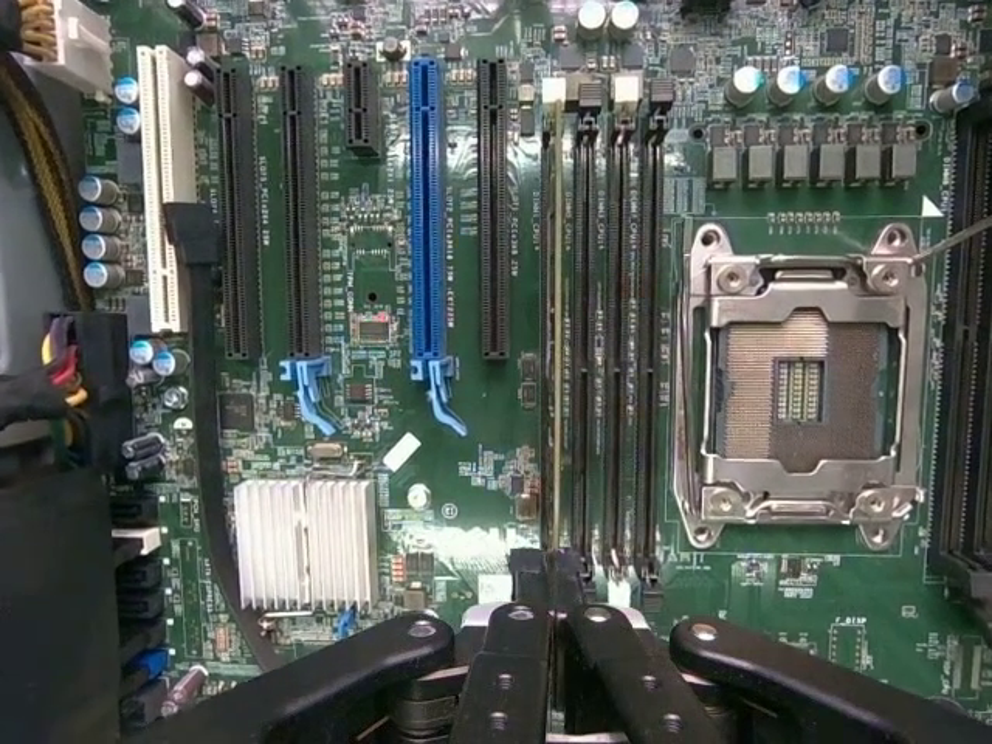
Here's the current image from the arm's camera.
### How wide is the finned silver heatsink from the gripper's point of view (centimetres)?
About 4.4 centimetres

### what is distance of the open processor socket to the camera
Report lengths in centimetres.
About 19.2 centimetres

### The open processor socket seen at (799, 389) from the motherboard seen at (467, 467), distance (centimetres)?
About 10.9 centimetres

